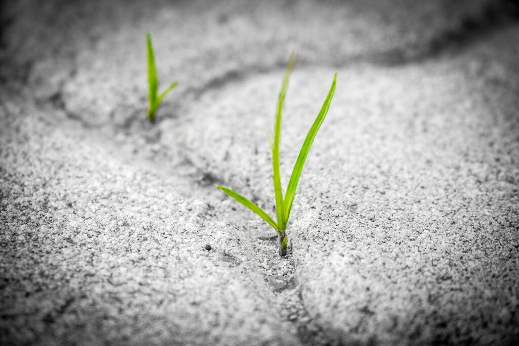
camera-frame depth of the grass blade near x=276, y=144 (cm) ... 11.3
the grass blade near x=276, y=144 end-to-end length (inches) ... 2.1
